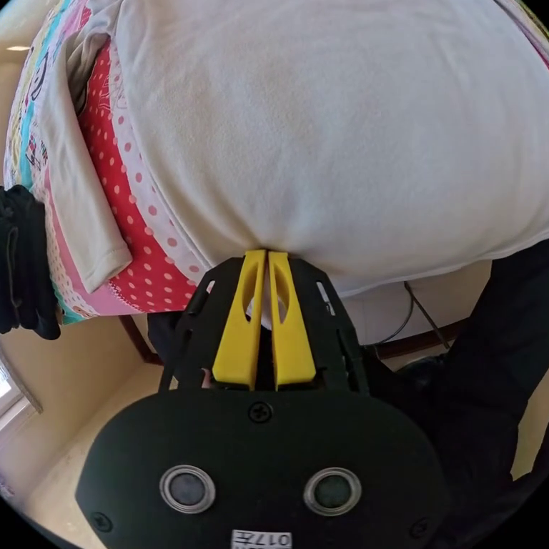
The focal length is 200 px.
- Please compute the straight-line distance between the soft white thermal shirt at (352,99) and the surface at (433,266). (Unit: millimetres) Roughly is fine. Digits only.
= 132
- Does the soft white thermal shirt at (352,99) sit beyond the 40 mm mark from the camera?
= Yes
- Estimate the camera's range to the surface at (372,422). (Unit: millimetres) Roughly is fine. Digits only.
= 45
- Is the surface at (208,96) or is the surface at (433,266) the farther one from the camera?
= surface at (433,266)
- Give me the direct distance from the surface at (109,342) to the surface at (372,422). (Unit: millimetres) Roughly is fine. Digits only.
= 1493
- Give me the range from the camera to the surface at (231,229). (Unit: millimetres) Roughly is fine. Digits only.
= 127
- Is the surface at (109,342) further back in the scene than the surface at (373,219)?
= Yes
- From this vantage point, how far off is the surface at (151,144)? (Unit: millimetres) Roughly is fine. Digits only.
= 102
